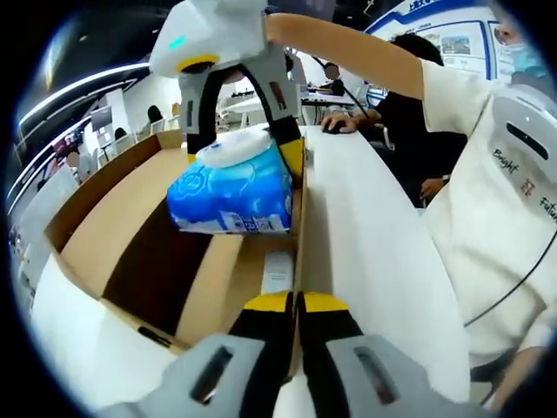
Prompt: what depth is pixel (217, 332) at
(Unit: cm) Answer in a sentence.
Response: The range from the camera to pixel (217, 332) is 14.0 cm.

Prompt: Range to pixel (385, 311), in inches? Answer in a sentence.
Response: Pixel (385, 311) appears at a camera distance of 6.0 in.

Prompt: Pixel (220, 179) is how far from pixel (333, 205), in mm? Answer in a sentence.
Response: The distance separating pixel (333, 205) and pixel (220, 179) is roughly 214 mm.

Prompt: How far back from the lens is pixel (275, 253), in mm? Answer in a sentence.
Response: The range from the camera to pixel (275, 253) is 182 mm.

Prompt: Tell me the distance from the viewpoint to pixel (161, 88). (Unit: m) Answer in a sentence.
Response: The range from the camera to pixel (161, 88) is 3.268 m.

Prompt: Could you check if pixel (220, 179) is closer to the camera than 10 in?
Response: Yes.

